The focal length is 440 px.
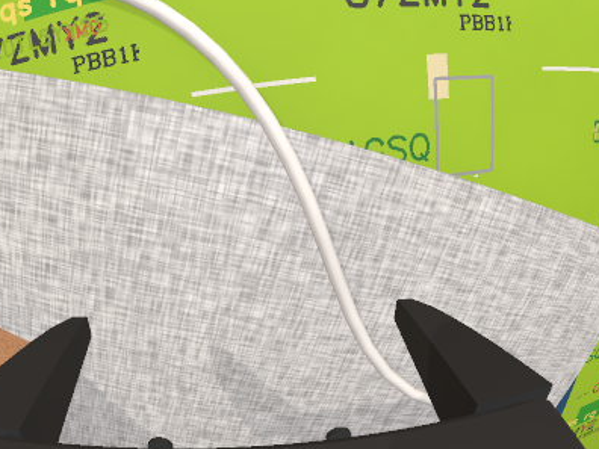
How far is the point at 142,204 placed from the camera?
174 mm

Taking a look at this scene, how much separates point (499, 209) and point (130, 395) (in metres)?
0.215

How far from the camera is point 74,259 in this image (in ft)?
0.585

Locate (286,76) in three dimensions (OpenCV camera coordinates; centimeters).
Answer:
(-0.4, -5.8, 16.6)

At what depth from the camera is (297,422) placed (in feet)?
0.771

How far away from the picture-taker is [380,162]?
0.183 meters

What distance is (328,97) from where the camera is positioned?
0.171m

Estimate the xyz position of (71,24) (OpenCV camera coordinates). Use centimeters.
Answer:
(-8.8, -8.0, 14.3)

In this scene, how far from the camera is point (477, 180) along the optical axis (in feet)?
0.642

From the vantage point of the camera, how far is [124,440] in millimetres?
226

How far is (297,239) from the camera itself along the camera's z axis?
0.625ft

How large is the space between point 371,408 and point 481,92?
0.180m

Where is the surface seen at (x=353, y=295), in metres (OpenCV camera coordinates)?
(0.026, 0.034, 0.206)

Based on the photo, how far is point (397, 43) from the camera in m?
0.167
